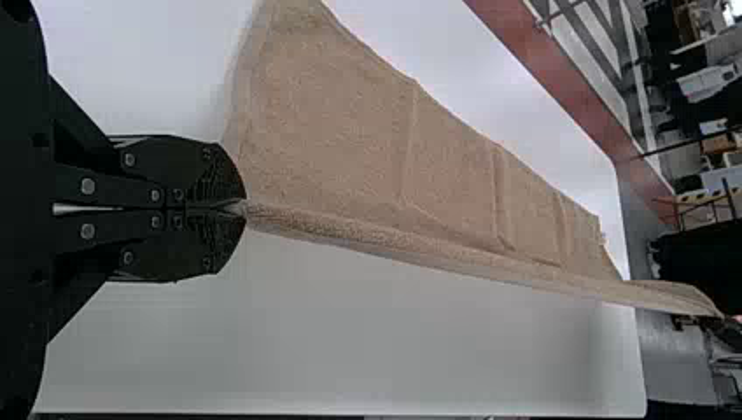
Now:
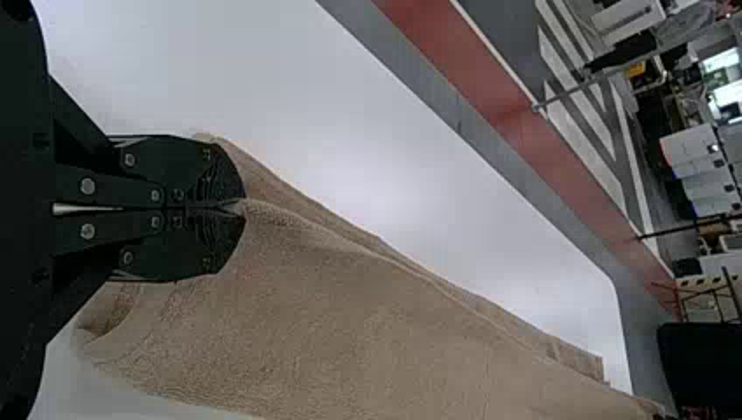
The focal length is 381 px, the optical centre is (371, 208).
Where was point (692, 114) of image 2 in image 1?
[704, 25]
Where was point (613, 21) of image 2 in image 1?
out of view
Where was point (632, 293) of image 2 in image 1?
[633, 207]
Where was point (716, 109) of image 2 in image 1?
[731, 18]
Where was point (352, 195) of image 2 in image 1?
[395, 49]
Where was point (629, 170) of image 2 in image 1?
[634, 86]
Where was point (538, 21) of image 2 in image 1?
out of view
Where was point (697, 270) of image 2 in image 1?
[698, 185]
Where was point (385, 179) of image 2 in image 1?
[419, 40]
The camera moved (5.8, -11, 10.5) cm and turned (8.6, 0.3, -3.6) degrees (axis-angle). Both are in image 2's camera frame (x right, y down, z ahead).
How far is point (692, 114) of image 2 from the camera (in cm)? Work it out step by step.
Match in image 1: (704, 25)
Lens distortion: small
Corrected for the turn = (704, 25) rotated by (-8.6, -0.3, 3.6) degrees = (691, 111)
Disparity in y = 111 - 114 = -3 px, too small to triangulate
Depth ~ 772.3 cm
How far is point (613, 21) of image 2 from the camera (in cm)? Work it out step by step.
Match in image 1: out of view, so can't triangulate
Depth ~ 630.2 cm
